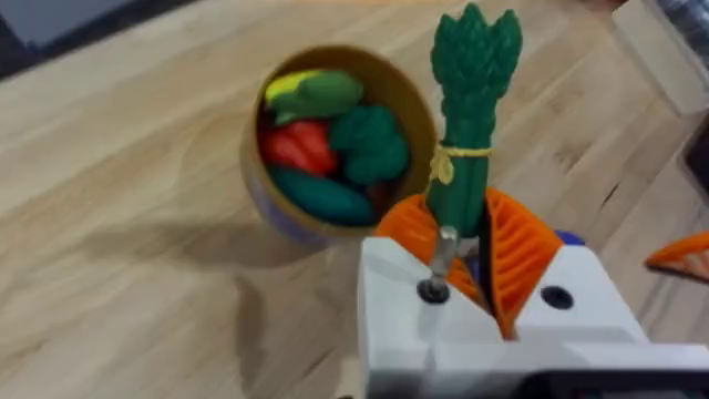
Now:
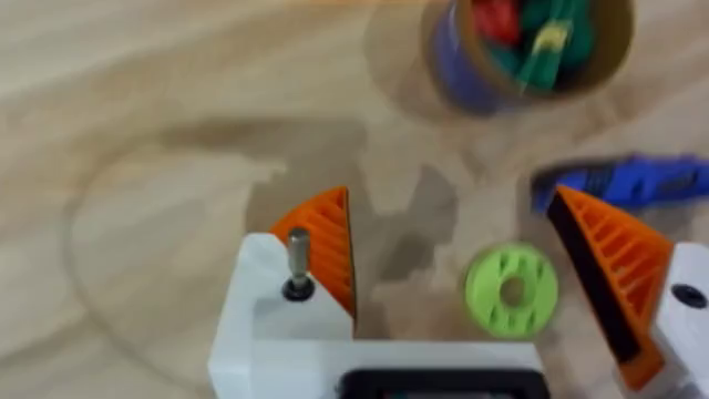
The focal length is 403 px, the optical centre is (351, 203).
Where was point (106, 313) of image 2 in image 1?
out of view
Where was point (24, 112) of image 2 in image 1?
out of view
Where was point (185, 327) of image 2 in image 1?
out of view
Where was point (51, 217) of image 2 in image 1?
out of view
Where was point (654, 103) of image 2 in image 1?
[496, 174]
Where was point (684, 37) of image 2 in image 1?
[503, 108]
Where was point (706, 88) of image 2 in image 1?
[536, 148]
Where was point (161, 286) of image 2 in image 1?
out of view
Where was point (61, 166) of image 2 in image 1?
out of view
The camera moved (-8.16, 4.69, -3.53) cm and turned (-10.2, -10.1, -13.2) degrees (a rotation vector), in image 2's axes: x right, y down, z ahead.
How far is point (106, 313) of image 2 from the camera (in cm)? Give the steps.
Match in image 1: out of view, so can't triangulate
Depth ~ 30.2 cm
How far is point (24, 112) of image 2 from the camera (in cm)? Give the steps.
Match in image 1: out of view, so can't triangulate
Depth ~ 30.2 cm
